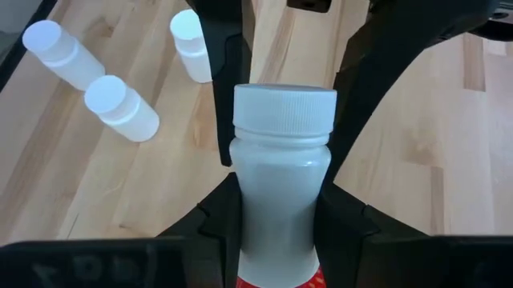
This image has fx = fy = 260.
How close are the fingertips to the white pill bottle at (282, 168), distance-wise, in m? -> Approximately 0.033 metres
